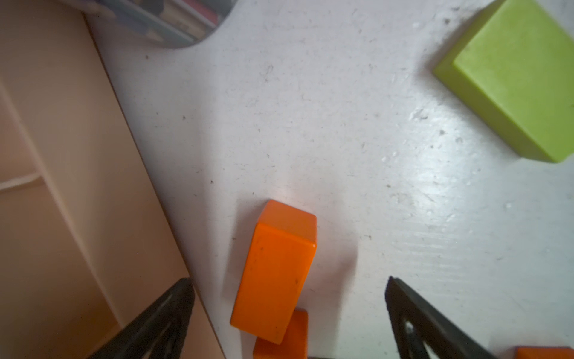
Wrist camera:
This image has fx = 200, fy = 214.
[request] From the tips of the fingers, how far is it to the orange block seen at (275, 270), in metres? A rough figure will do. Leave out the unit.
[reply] 0.01
